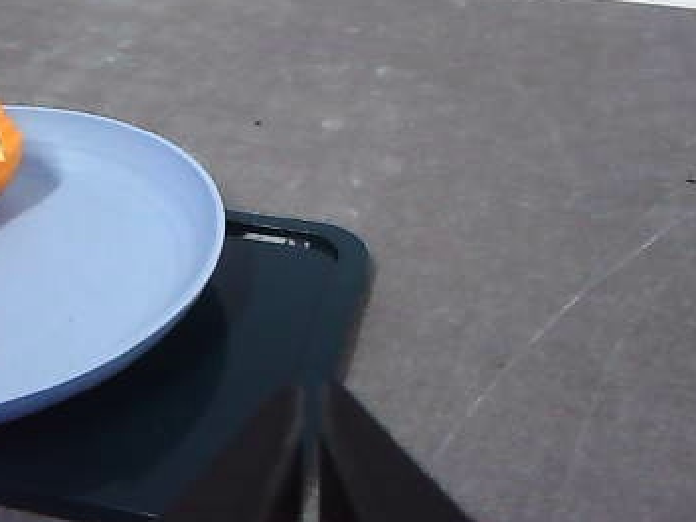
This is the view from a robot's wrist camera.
Q: Verify: the flat black tray at (254, 354) has smaller depth from the camera than the surface at (566, 14).
A: yes
Q: quick check: the surface at (155, 479) or the surface at (18, 210) closer to cam? Answer in a sentence.
A: Comparing the surface at (155, 479) with the surface at (18, 210), the nearer to the camera is the surface at (155, 479).
Q: Let me know the depth of the blue plate at (76, 295). [centimetres] Answer in a sentence.
A: As far as I can tell, the blue plate at (76, 295) is 33.4cm from the camera.
Q: Looking at this photo, what's the depth of the surface at (297, 147) in centimetres? Answer in a sentence.
A: In this image, the depth of the surface at (297, 147) is roughly 46.2cm.
Q: how far away is the surface at (449, 260) from the camera in this shot
[centimetres] Answer in a sentence.
A: The z-distance from the camera to the surface at (449, 260) is 38.6cm.
Q: The surface at (226, 151) — depth in centimetres? Answer in a sentence.
A: The depth of the surface at (226, 151) is 45.5cm.
Q: For this image, determine the depth of the surface at (42, 133). [centimetres] Answer in a sentence.
A: The distance between the lens and the surface at (42, 133) is 40.4cm.
